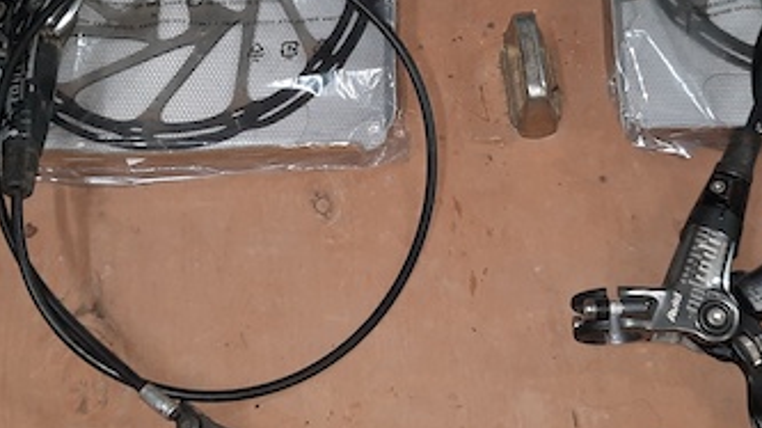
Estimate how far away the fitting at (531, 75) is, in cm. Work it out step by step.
Opposite edges: (518, 13), (541, 138)
Real span ~ 6.1 cm
Apparent span = sqrt((541 - 518)**2 + (138 - 13)**2) = 127 px
Focal length ~ 1320 px
Distance from the camera = focal length * real span / apparent span = 1320 * 6.1 / 127 = 63.4 cm
